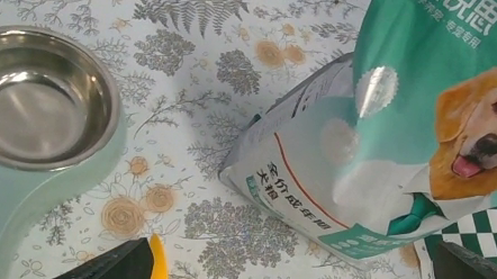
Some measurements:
Input: Find the bag and give the pixel.
Output: (x=493, y=106)
